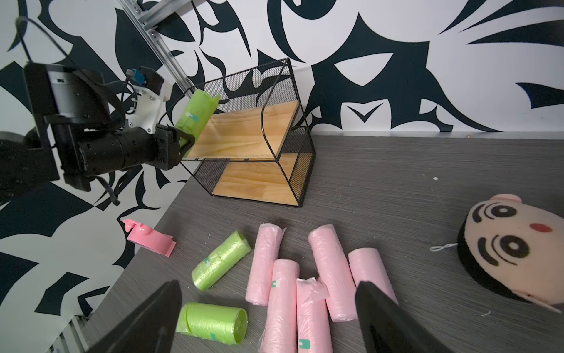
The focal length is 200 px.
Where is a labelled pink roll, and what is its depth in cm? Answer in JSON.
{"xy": [332, 262], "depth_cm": 33.3}
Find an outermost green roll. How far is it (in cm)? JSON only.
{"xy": [233, 248], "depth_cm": 42.9}
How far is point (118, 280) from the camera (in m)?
0.578
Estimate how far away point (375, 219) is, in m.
0.386
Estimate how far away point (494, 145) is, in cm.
37.7
